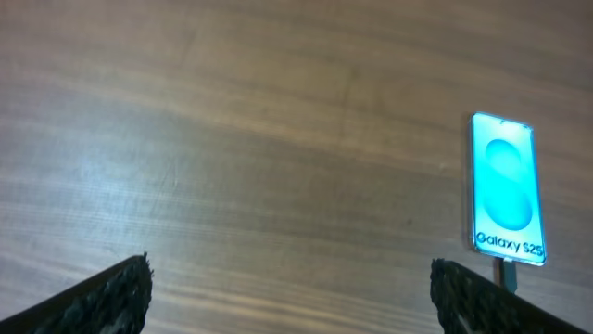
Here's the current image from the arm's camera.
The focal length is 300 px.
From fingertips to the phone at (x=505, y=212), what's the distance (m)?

Looks like 0.27 m.

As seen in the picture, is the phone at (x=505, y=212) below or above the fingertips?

The phone at (x=505, y=212) appears above the fingertips in the picture.

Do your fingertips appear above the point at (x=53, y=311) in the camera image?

Yes.

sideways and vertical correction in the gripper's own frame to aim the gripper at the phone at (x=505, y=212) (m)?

You'd move 0.20 m right and 0.09 m down.

